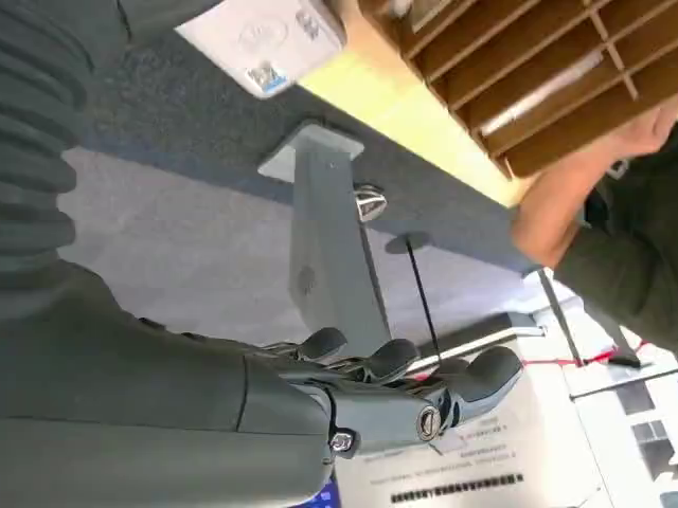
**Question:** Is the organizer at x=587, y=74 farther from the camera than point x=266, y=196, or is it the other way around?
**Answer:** point x=266, y=196

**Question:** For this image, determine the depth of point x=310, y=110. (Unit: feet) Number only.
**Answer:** 5.0

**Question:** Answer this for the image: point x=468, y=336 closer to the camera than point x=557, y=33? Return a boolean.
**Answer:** False

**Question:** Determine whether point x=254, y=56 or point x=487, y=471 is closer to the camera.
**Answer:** point x=254, y=56

